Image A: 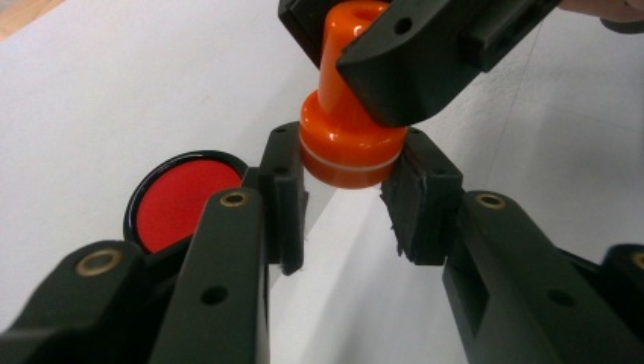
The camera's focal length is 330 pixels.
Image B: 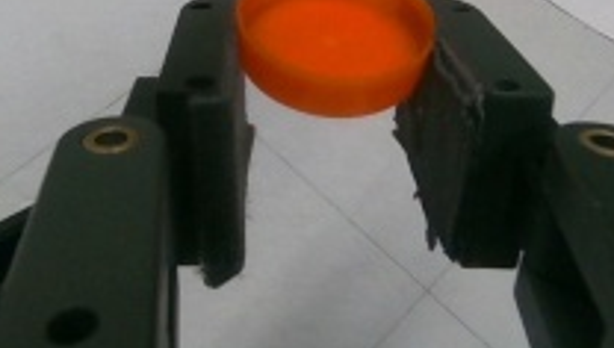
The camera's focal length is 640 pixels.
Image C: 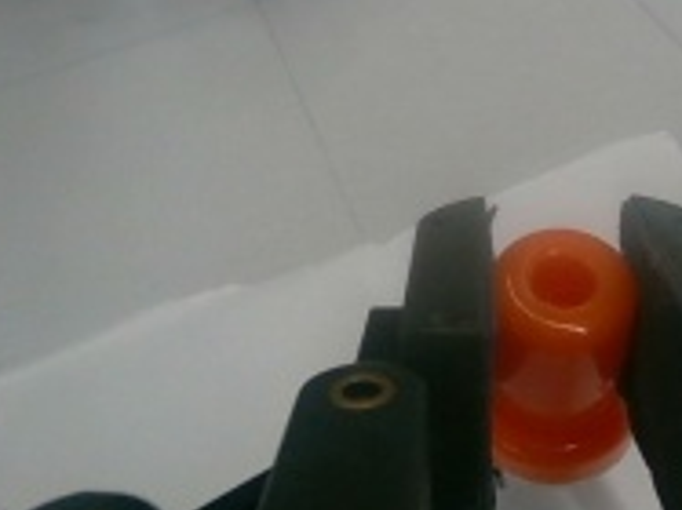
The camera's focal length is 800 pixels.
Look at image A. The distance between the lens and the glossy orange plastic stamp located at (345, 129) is 90 millimetres.
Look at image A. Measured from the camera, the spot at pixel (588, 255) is 149 millimetres away.
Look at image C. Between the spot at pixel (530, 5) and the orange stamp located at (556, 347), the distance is 150 millimetres.
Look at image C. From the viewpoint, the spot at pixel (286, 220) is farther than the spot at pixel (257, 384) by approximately 24 millimetres.
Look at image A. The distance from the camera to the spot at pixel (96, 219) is 180 millimetres.
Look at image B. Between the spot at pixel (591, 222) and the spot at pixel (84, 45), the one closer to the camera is the spot at pixel (591, 222).
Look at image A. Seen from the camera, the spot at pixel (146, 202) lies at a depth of 168 millimetres.
